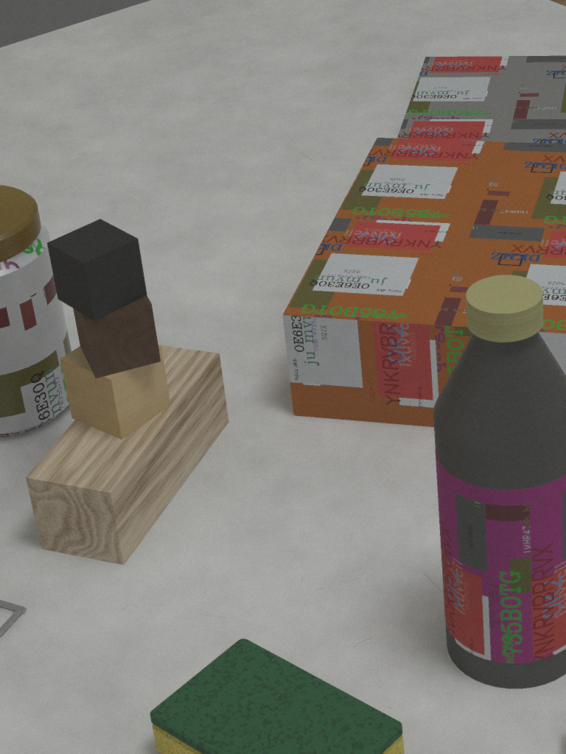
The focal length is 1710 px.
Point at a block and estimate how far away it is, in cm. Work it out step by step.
Pixel: (114, 395)
Edge pixels: (67, 398), (166, 382)
Apparent size = √((166 - 67)² + (398 - 382)²) = 100 px
True size ≈ 5.1 cm
Depth = focal length · true size / apparent size = 1710 · 5.1 / 100 = 87.2 cm
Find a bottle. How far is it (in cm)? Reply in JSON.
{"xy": [504, 492], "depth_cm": 68.5}
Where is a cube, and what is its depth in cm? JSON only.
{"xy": [119, 339], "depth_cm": 83.0}
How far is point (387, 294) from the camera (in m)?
0.907
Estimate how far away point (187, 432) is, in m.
0.890
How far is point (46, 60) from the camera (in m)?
1.409
